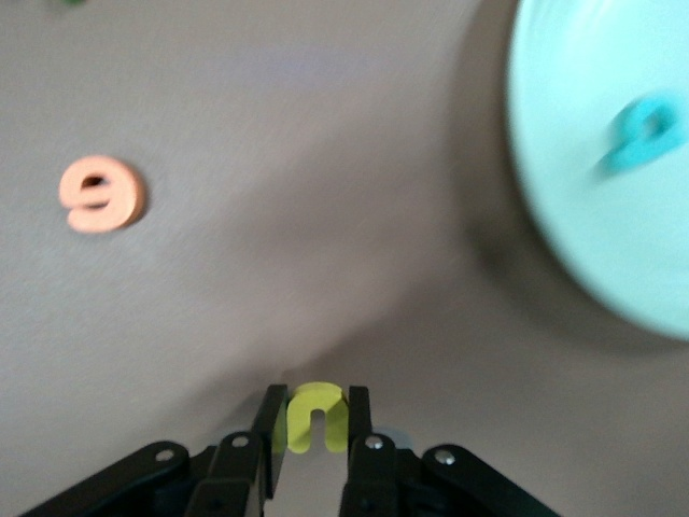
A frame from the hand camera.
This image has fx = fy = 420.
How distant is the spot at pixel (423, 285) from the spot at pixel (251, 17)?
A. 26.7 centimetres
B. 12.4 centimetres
B
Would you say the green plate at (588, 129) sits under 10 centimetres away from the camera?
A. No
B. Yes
A
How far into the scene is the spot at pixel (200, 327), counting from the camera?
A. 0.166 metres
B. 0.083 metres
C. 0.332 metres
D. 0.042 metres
A
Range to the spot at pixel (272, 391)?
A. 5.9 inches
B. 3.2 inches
A
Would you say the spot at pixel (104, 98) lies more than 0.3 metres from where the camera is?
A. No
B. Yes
A
